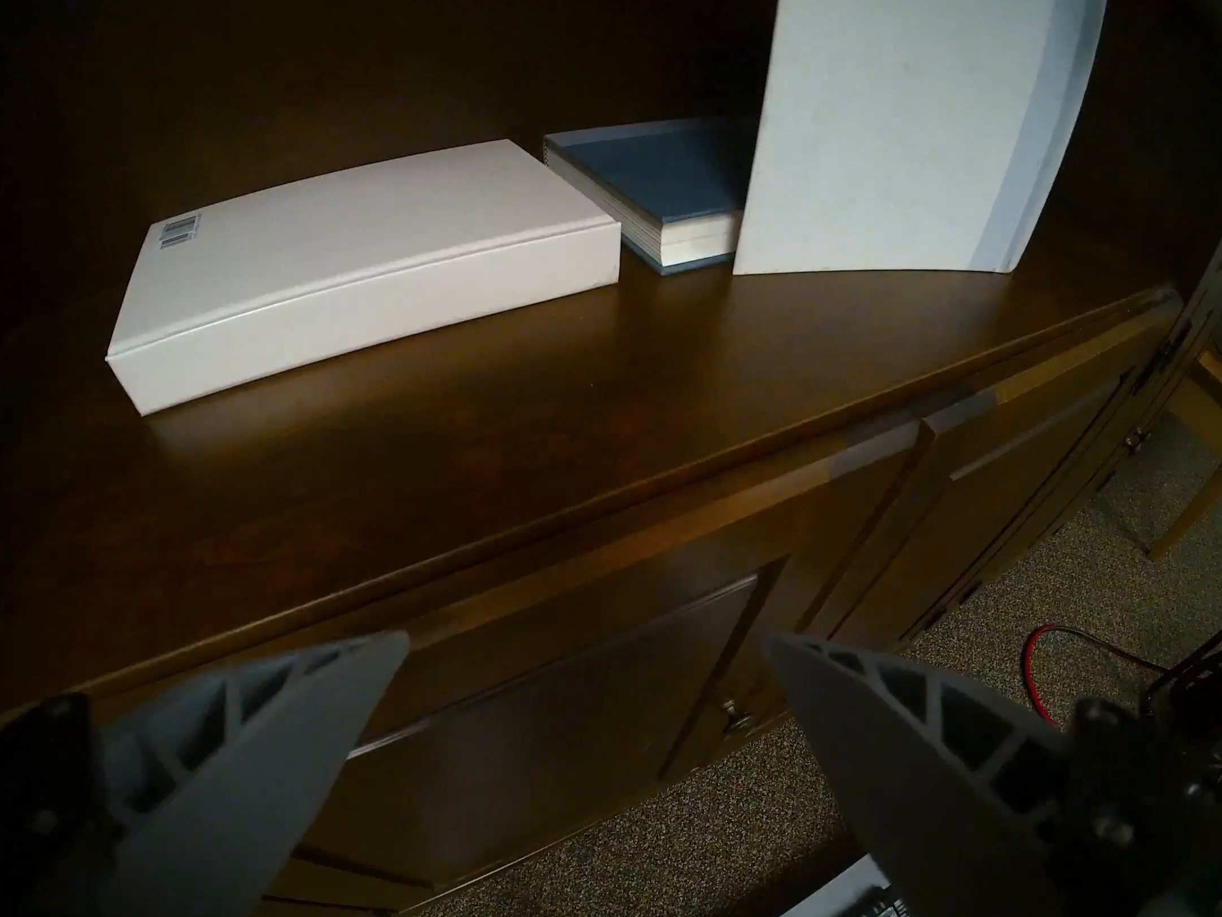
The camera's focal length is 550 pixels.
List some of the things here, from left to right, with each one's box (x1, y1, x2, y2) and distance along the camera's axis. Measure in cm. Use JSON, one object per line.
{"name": "white box", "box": [107, 141, 620, 414], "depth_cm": 22.2}
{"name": "wooden cabinet", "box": [272, 414, 918, 910], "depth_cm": 26.5}
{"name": "blue book", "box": [544, 118, 757, 274], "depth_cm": 29.5}
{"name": "wooden cabinet", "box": [810, 295, 1181, 650], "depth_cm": 30.6}

